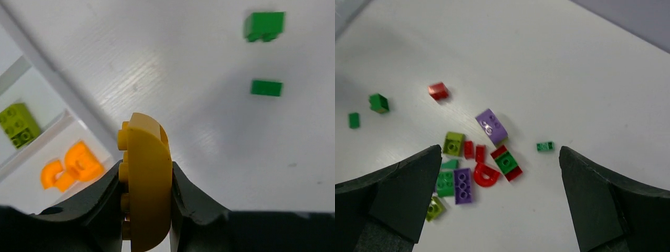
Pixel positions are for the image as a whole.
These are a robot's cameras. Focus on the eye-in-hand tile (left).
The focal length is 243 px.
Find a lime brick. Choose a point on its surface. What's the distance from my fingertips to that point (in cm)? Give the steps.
Where the fingertips would meet: at (147, 165), depth ≈ 14.9 cm
Lime brick: at (18, 124), depth ≈ 28.8 cm
Forward = object depth - fingertip depth = 28.8 - 14.9 = 13.9 cm
Right of the fingertips ≈ -16.1 cm
Down from the fingertips ≈ -3.2 cm
Distance = sqrt(forward^2 + right^2 + down^2) = sqrt(13.9^2 + (-16.1)^2 + (-3.2)^2) = 21.5 cm
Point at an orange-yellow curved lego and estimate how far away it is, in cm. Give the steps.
Location: (146, 179)
Opposite edges: (143, 113), (148, 250)
Apparent span = sqrt((148 - 143)^2 + (250 - 113)^2) = 137 px
Physical span ≈ 6.7 cm
Distance from the camera = focal length * physical span / apparent span = 243 * 6.7 / 137 = 11.9 cm
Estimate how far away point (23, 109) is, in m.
0.29
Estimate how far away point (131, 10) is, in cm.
27.2
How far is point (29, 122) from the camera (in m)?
0.29
